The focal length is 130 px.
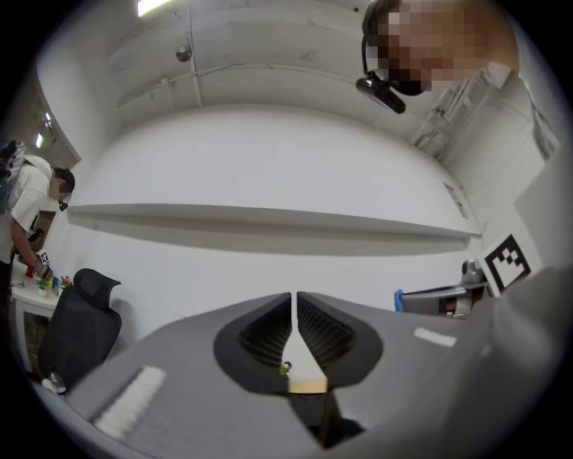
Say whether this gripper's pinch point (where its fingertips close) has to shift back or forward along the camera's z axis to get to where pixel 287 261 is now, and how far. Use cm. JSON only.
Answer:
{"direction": "forward", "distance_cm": 51.4}

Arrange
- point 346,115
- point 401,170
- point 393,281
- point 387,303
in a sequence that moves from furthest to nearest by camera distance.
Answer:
point 346,115 > point 401,170 > point 393,281 > point 387,303

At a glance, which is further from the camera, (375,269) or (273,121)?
(273,121)

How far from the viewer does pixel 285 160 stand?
28.83 inches

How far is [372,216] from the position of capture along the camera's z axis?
2.008ft

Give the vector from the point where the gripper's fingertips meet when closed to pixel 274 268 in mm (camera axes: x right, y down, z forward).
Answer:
(-68, 135, 492)

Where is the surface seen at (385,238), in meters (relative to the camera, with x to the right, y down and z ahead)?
(0.616, 0.072, 0.740)

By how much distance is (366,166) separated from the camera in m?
0.83

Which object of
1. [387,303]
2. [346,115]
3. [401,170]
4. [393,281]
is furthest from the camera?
[346,115]

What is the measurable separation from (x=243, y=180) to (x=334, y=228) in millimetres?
536

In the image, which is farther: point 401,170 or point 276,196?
point 401,170

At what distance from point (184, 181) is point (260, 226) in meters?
0.47

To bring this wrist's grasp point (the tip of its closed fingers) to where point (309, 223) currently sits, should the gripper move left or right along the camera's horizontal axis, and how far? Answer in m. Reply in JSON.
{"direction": "right", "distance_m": 0.102}

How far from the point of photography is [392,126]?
4.443 feet

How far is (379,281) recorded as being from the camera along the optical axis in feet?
2.01

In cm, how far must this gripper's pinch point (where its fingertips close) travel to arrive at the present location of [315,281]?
53.6

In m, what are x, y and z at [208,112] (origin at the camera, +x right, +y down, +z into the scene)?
(-0.871, -1.263, 1.081)

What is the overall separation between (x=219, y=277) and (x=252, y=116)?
1.35 metres

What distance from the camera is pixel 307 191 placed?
2.080 feet

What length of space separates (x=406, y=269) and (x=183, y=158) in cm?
157.8

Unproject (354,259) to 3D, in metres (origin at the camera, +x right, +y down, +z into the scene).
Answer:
(0.356, 0.170, 0.660)

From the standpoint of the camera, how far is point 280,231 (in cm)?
68.9

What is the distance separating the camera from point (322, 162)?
76.9cm

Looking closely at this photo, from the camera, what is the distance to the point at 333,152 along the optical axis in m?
0.85

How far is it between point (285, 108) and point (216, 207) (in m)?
1.44

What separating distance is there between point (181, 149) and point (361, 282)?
1.41m

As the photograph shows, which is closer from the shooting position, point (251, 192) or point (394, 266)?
point (251, 192)
